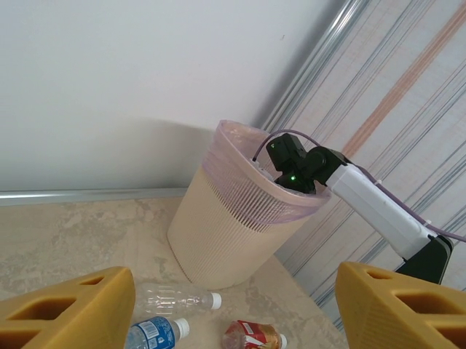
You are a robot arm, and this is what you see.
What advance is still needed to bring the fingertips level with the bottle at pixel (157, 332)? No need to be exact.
About 20 centimeters

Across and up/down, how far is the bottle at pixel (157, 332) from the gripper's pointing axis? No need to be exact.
11 centimeters to the left / 32 centimeters down

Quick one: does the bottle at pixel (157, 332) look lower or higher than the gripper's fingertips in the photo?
Lower

